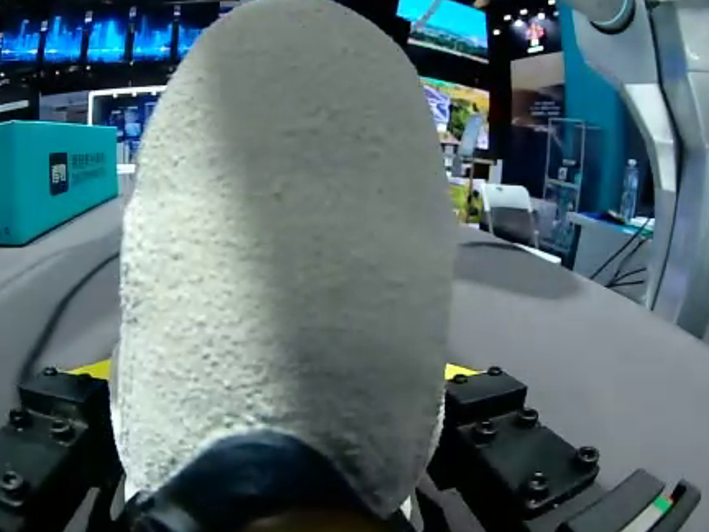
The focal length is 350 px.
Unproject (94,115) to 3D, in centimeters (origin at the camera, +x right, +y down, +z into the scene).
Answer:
(-355.8, -206.6, 349.8)

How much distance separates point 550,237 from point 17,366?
8.684 feet

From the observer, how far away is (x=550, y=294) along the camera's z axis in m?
0.287

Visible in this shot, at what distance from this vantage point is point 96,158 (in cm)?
43.7

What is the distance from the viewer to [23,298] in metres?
0.165

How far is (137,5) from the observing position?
3199 millimetres

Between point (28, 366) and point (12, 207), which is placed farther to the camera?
point (12, 207)

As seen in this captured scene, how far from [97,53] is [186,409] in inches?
219.07

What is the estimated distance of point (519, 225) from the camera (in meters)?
1.879

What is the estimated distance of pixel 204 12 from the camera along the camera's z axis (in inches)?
146.67

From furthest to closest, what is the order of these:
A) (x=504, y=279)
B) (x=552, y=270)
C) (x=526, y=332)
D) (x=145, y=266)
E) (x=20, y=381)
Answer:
(x=552, y=270) → (x=504, y=279) → (x=526, y=332) → (x=20, y=381) → (x=145, y=266)

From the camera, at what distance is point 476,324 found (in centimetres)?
23.0

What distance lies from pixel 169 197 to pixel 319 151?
0.083 feet

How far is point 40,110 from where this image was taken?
3.040 m

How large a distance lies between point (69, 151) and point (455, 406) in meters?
0.522

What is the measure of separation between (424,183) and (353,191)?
1.4 cm

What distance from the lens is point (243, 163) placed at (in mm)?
50

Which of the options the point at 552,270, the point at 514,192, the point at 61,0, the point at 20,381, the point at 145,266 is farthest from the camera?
the point at 61,0

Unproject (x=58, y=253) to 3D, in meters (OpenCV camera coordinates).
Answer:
(-0.290, -0.004, 0.253)

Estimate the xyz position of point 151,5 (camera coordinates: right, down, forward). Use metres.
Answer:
(-2.752, -3.751, 3.308)

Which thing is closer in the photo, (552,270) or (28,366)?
(28,366)

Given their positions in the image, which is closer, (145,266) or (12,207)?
(145,266)

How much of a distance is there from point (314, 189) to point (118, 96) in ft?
17.403
